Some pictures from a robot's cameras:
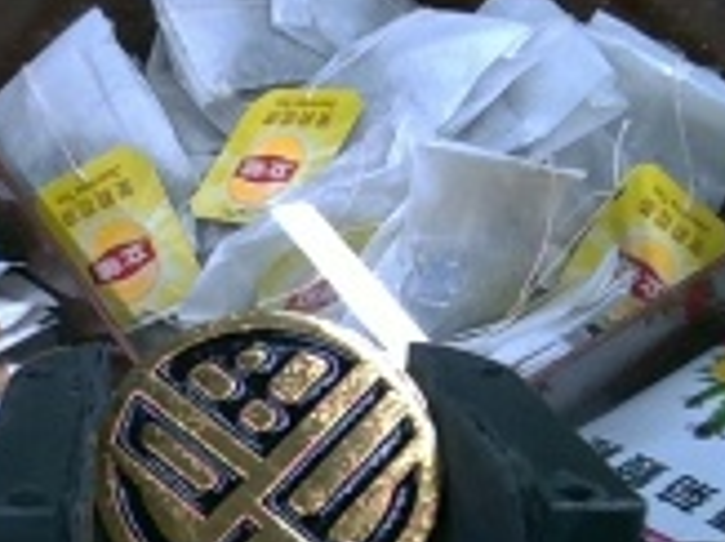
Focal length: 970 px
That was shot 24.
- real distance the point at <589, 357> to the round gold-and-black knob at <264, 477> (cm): 8.8
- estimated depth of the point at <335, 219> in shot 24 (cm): 16.5
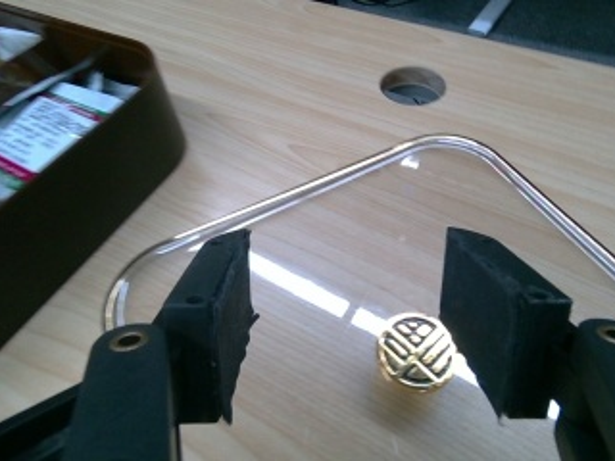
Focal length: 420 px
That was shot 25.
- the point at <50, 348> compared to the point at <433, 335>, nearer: point at <433, 335>
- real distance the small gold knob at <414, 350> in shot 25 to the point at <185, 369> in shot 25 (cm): 13.3
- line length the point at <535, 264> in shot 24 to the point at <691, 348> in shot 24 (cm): 3.3
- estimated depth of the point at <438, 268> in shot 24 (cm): 17.1
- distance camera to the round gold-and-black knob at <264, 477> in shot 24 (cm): 8.7
